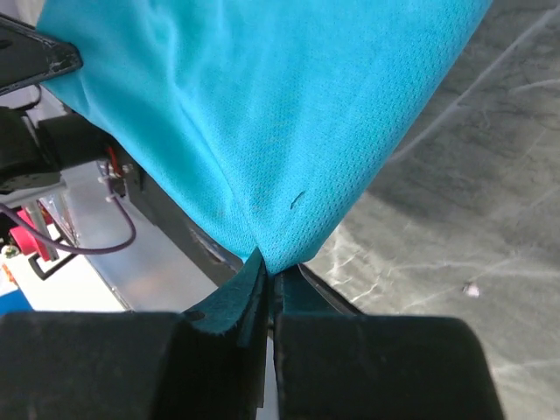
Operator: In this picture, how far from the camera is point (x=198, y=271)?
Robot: 41.4 centimeters
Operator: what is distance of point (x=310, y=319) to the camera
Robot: 3.3 centimeters
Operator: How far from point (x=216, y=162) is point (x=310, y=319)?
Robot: 14.5 centimeters
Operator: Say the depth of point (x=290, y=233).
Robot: 12.1 centimeters
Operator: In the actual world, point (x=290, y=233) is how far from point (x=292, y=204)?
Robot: 1.2 centimeters
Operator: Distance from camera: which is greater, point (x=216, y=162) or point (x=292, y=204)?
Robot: point (x=216, y=162)
